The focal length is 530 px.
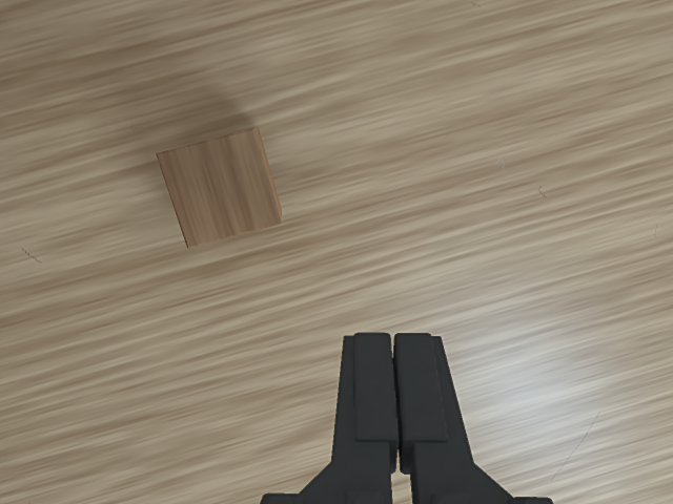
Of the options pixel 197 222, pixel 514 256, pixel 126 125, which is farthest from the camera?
pixel 514 256

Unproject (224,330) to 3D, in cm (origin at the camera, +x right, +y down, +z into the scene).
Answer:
(-4.3, 3.0, 20.6)

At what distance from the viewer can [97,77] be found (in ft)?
0.591

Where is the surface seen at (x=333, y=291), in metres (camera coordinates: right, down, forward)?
(-0.001, 0.015, 0.206)

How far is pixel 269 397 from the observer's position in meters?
0.215

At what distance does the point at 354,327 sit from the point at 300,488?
2.99 inches

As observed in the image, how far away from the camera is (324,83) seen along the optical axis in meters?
0.188

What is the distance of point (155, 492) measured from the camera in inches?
8.65

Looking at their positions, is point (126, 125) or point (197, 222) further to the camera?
point (126, 125)

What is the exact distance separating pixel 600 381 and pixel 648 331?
0.095 ft

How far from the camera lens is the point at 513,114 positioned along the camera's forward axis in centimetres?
19.7

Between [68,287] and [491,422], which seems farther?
[491,422]

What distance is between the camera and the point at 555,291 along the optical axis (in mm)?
216

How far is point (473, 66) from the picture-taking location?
0.191 m

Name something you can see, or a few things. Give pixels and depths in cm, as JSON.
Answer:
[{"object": "block", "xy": [221, 187], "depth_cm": 16.3}]

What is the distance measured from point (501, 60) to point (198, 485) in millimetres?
205

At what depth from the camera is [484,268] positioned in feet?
0.690

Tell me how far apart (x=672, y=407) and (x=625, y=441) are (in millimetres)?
25
